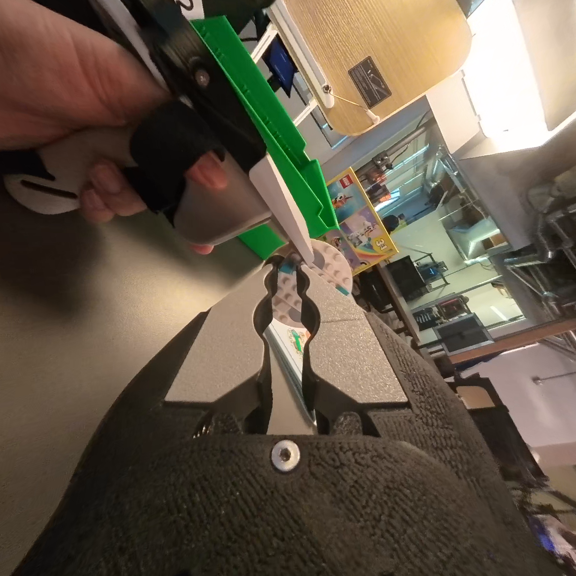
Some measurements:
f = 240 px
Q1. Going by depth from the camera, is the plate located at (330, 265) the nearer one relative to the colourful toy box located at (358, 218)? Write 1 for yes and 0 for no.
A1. 1

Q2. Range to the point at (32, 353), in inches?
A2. Approximately 4.1 in.

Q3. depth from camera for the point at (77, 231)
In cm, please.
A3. It's about 14.1 cm away.

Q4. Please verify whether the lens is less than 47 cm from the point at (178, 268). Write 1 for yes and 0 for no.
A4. 1

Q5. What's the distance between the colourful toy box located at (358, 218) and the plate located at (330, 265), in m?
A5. roughly 0.356 m

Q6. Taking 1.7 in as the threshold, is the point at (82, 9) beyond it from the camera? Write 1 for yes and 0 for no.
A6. 1

